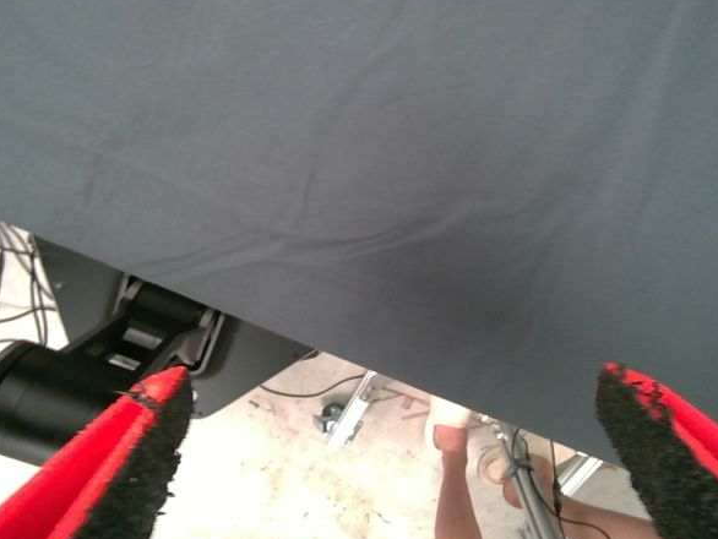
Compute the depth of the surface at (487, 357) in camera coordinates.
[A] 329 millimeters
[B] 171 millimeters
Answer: A
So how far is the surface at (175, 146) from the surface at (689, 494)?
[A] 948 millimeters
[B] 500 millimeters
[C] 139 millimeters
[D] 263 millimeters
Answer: D
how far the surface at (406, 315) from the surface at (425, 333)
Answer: 20 millimeters
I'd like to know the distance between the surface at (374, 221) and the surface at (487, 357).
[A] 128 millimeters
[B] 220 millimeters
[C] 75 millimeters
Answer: A
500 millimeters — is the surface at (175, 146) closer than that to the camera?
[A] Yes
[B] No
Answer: A
